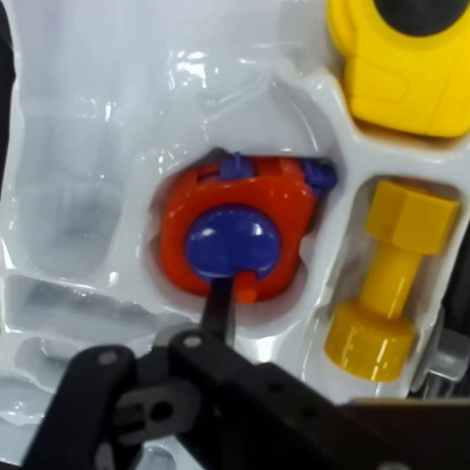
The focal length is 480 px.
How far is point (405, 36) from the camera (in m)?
0.134
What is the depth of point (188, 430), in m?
0.116
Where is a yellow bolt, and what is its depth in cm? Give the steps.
Location: (411, 216)
Opposite edges: (357, 376), (420, 189)
Size in pixels = sqrt((420 - 357)**2 + (376 - 189)**2) = 197 px
Physical size ~ 6.4 cm
Distance = focal length * physical size / size in pixels = 480 * 6.4 / 197 = 15.6 cm
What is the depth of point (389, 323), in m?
0.156
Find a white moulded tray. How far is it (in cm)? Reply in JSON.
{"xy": [159, 80], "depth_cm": 18.1}
